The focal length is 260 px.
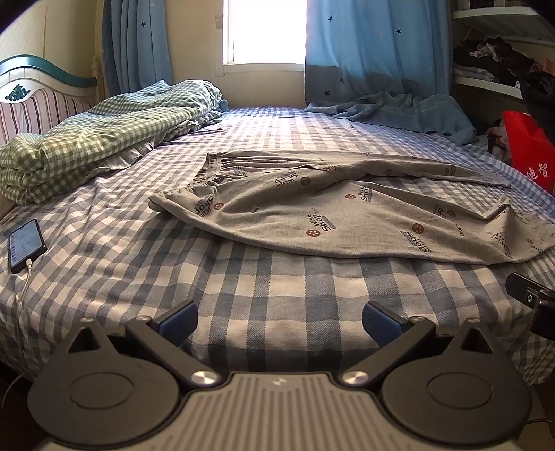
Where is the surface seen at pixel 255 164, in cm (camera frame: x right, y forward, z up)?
(-4.9, 47.5, 14.3)

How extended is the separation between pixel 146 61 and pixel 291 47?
2.794 ft

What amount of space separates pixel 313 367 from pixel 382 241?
0.168m

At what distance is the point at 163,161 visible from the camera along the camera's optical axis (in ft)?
1.907

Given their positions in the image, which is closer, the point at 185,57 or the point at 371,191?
the point at 371,191

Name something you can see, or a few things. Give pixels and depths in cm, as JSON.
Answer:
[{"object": "checked bed", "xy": [263, 277], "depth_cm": 24.7}]

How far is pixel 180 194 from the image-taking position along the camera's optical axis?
0.321 m

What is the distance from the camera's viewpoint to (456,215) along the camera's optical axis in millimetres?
358

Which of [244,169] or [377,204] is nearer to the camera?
[377,204]

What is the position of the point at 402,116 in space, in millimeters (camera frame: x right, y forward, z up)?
(634, 1123, 644)

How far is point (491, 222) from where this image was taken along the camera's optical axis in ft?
1.076

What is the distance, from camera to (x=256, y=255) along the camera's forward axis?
274 millimetres

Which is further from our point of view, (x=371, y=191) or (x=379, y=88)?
(x=379, y=88)

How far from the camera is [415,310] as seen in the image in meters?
0.210

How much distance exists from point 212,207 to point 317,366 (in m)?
0.250

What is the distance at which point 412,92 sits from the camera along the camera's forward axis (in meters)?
1.290

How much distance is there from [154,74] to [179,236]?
140.8cm

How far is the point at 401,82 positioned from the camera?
126.7cm
